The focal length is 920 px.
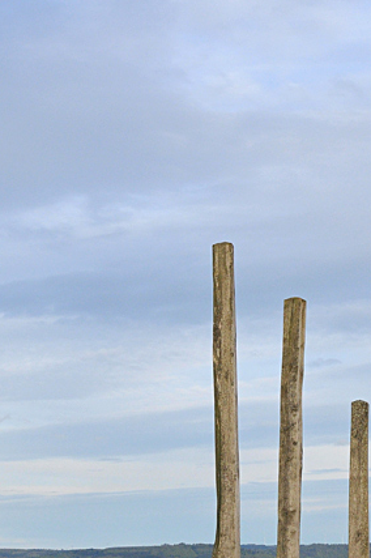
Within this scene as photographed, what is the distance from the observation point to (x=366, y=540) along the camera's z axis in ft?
47.9

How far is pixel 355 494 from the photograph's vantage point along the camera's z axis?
1498 cm

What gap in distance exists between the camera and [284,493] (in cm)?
1451

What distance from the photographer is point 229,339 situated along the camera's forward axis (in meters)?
14.5

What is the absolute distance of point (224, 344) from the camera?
47.6 feet

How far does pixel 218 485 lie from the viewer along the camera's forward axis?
14011 millimetres

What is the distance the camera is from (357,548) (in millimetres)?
14583

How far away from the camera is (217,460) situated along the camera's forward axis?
14.1 metres

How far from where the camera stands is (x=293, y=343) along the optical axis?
15.0m
